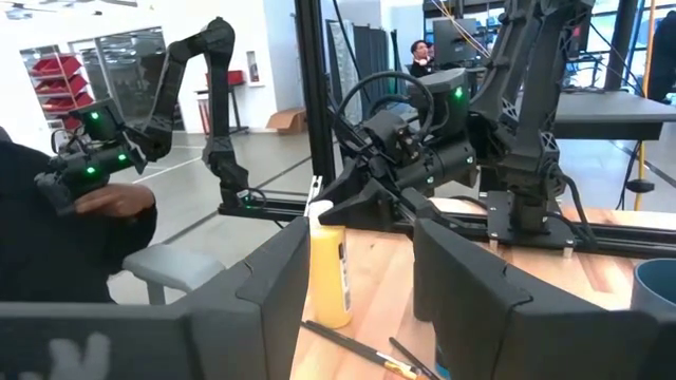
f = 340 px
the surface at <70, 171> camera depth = 543 mm.
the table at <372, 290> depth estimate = 493 mm.
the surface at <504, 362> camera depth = 61 mm.
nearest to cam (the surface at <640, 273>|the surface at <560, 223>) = The surface at <640, 273>.
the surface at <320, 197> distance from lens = 404 mm.
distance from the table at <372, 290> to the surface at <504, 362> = 447 mm.
